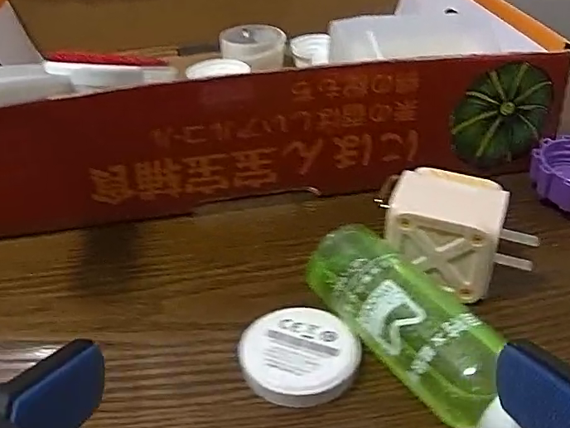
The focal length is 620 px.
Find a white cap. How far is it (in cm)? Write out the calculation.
Position in the image: (297, 356)
Endpoints: (239, 357), (359, 357)
Apparent size = 359 - 239 = 120 px
True size ~ 4.1 cm
Depth = focal length * true size / apparent size = 620 * 4.1 / 120 = 21.2 cm
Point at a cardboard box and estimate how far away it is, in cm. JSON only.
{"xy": [155, 150], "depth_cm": 26.5}
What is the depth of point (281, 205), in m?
0.297
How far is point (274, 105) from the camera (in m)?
0.264
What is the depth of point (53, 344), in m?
0.221
